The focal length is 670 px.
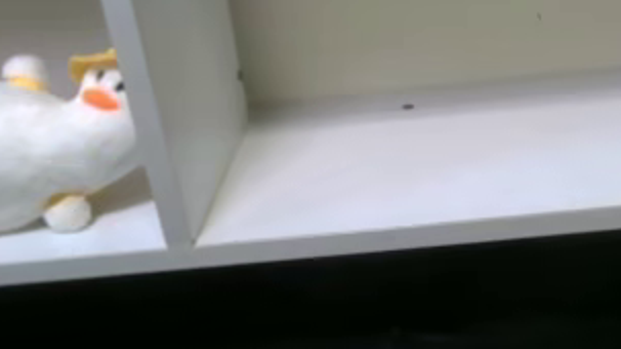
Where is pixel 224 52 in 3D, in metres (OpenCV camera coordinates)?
(-0.051, -0.074, 0.421)

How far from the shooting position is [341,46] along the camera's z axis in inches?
18.11

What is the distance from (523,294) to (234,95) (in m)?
0.214

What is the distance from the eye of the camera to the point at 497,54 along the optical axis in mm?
457

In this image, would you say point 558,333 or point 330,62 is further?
point 330,62

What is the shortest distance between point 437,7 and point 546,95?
93 mm

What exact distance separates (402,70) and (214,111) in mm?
152

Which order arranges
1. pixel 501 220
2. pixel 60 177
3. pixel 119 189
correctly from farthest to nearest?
pixel 119 189
pixel 60 177
pixel 501 220

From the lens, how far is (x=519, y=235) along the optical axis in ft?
0.993

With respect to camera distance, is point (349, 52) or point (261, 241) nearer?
point (261, 241)

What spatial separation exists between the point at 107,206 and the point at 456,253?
0.632ft

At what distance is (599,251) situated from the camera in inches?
14.05

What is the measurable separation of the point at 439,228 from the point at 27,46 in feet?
1.015

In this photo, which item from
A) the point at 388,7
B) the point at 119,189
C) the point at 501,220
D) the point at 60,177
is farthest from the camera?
the point at 388,7

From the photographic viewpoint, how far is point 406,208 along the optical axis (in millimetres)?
319

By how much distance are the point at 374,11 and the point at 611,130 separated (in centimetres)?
17.3

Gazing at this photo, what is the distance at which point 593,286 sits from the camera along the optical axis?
368 mm

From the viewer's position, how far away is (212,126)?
368 millimetres

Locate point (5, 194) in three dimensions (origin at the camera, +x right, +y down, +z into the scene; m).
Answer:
(-0.147, 0.010, 0.340)

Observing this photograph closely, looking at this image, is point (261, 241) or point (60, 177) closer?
point (261, 241)

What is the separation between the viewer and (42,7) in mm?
452

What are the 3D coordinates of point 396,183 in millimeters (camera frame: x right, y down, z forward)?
(46, 5, 346)

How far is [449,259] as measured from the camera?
0.383m
